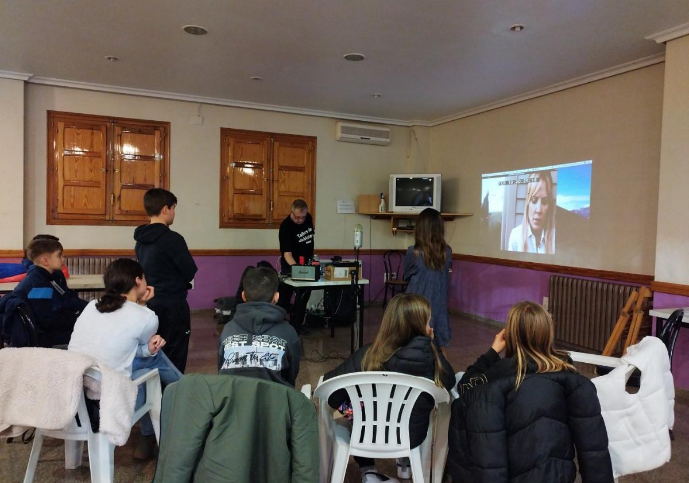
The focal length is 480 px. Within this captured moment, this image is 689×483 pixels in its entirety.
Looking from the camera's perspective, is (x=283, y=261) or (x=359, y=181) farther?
(x=359, y=181)

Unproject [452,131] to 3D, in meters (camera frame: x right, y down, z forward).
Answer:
(1.52, -1.55, 6.80)

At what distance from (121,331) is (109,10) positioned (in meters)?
2.74

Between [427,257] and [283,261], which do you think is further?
[283,261]

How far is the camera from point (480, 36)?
3.91 m

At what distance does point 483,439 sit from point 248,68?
169 inches

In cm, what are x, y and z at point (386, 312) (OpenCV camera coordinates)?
(18, 30, 204)

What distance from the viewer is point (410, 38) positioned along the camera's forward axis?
3986 mm

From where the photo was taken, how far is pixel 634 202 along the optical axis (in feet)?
14.6

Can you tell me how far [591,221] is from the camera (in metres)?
4.86

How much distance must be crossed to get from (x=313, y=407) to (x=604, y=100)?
454cm

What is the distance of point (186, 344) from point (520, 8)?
3.21 m

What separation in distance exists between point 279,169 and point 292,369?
4871 millimetres

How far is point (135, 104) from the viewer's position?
5.84 meters

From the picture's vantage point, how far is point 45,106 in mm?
5484

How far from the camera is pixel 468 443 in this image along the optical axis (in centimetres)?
161

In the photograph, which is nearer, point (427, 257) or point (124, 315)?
point (124, 315)

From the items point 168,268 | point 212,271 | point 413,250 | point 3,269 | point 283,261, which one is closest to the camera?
point 168,268

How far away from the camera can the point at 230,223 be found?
250 inches

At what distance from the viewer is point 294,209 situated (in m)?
4.93

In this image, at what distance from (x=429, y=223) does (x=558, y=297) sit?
101 inches

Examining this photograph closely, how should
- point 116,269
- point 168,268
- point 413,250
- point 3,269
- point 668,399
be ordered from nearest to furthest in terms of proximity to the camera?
point 668,399 → point 116,269 → point 168,268 → point 413,250 → point 3,269

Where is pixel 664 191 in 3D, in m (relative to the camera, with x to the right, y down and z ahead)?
(2.55, -0.40, 3.83)
